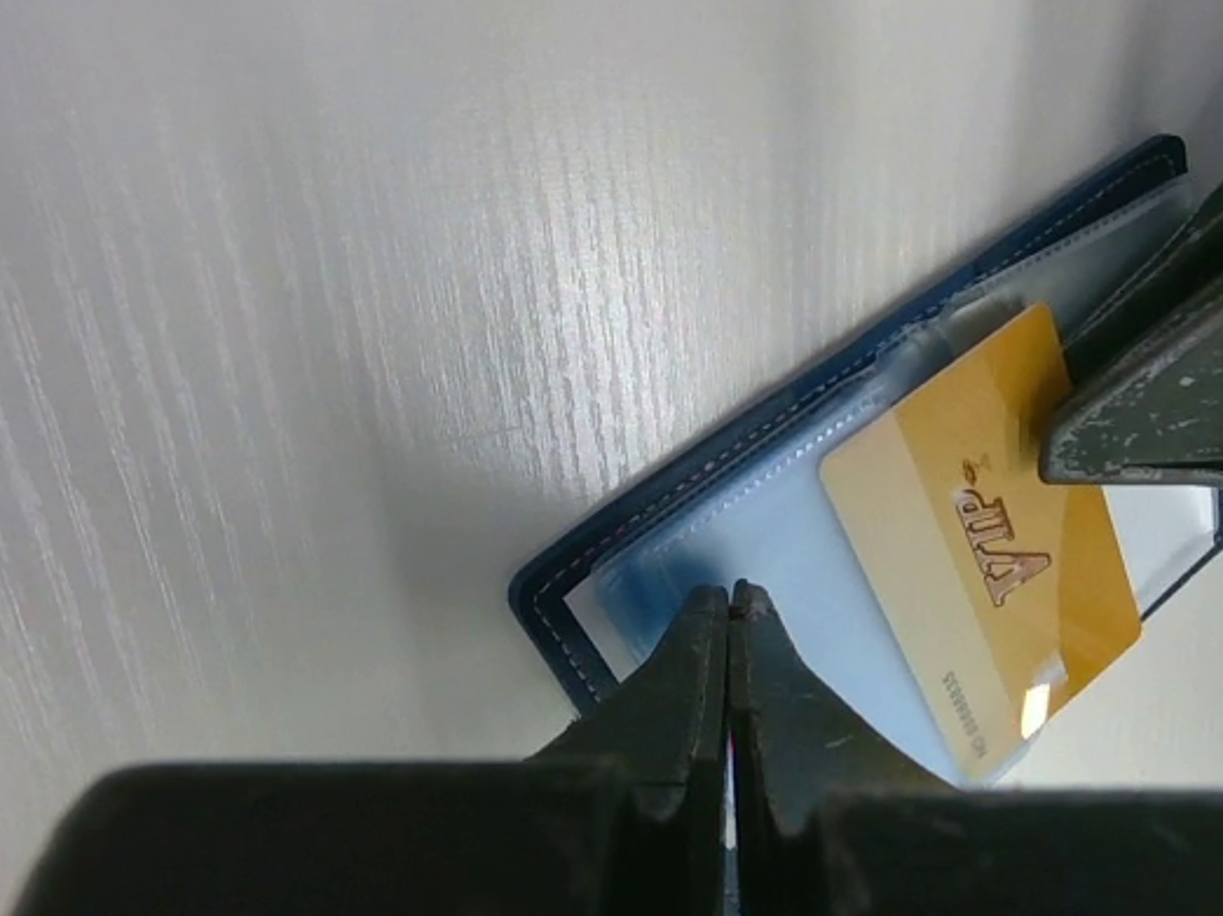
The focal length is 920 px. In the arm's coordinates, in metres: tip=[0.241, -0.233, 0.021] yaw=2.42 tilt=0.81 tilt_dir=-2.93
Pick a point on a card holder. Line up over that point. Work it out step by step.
Card holder: at (736, 507)
Spot straight below the gripper: (697, 589)
Error right in the image ≈ 0.005 m
Error up in the image ≈ 0.016 m
Image right, in the arm's axes = (cos(yaw), sin(yaw)) = (cos(2.42), sin(2.42)) = (-0.751, 0.661)
Image up, in the arm's axes = (-sin(yaw), cos(yaw)) = (-0.661, -0.751)
Move = error right · image right + error up · image up = 0.005 · (-0.751, 0.661) + 0.016 · (-0.661, -0.751) = (-0.014, -0.009) m
New position = tip + move = (0.241, -0.233) + (-0.014, -0.009) = (0.227, -0.242) m
Distance to move = √((-0.014)² + (-0.009)²) = 0.017 m
Lined up to begin with (within 0.02 m)? 0.017 < 0.02, so yes
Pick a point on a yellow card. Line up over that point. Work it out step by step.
Yellow card: at (996, 572)
Spot straight below the gripper: (697, 589)
Error right in the image ≈ 0.061 m
Error up in the image ≈ -0.005 m
Image right, in the arm's axes = (cos(yaw), sin(yaw)) = (cos(2.42), sin(2.42)) = (-0.751, 0.661)
Image up, in the arm's axes = (-sin(yaw), cos(yaw)) = (-0.661, -0.751)
Move = error right · image right + error up · image up = 0.061 · (-0.751, 0.661) + (-0.005) · (-0.661, -0.751) = (-0.043, 0.044) m
New position = tip + move = (0.241, -0.233) + (-0.043, 0.044) = (0.198, -0.189) m
Distance to move = √((-0.043)² + 0.044²) = 0.062 m
Lined up to begin with (within 0.02 m)? 0.062 ≥ 0.02, so no
